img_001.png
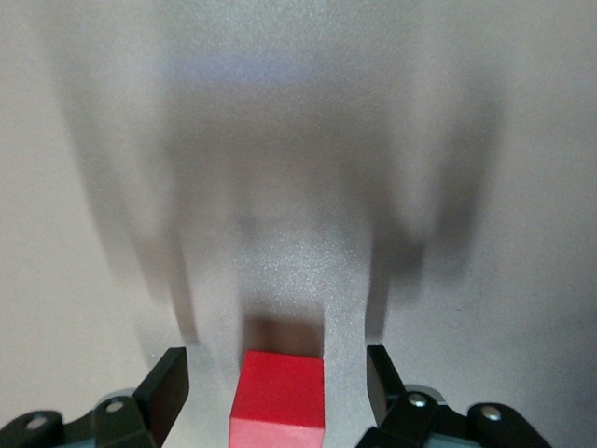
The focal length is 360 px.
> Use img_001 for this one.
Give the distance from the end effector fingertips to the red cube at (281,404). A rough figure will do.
1 inch, roughly.
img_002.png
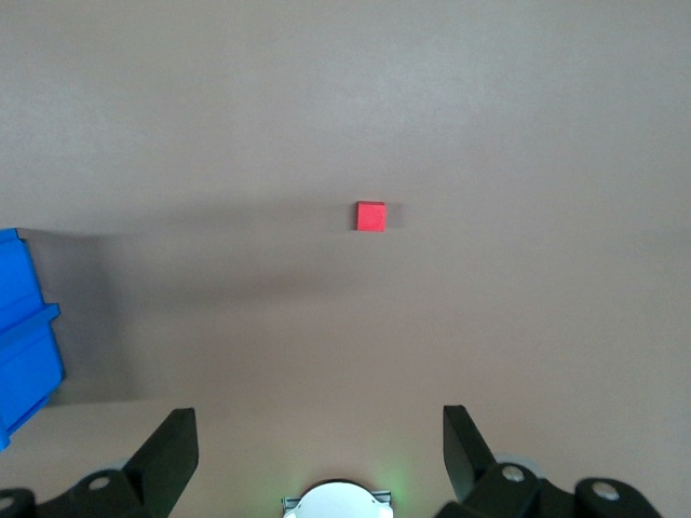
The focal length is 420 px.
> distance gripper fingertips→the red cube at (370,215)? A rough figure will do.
Something like 16 inches.
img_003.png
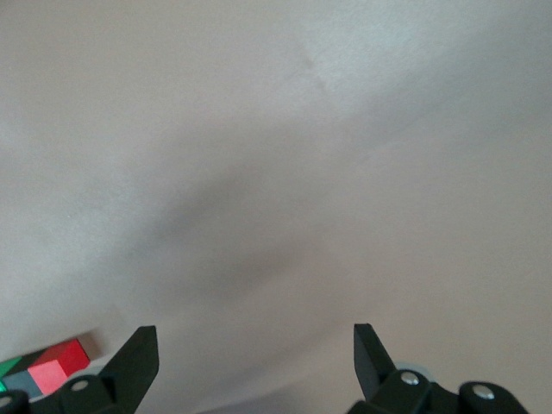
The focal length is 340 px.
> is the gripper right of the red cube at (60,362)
yes
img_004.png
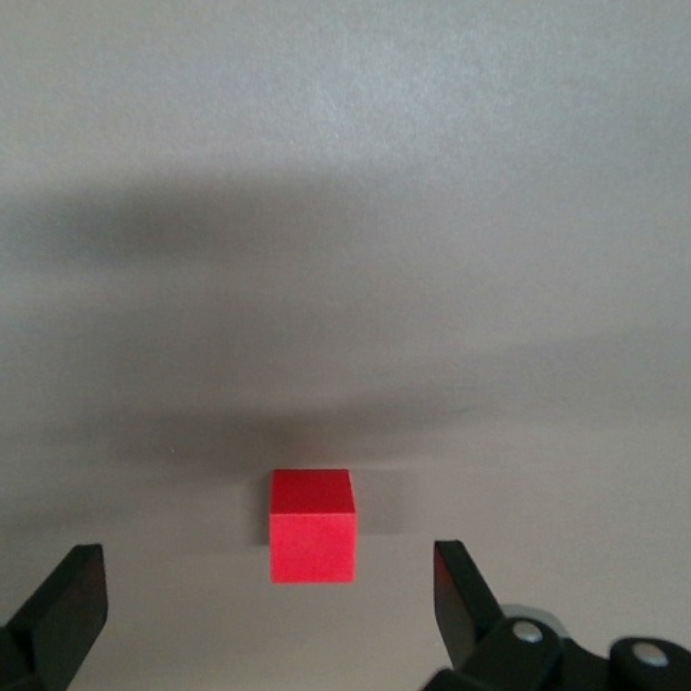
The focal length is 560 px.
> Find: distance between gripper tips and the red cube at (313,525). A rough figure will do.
3 inches from the fingertips.
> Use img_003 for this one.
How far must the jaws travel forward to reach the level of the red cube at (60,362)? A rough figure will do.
Looks like 7 inches.
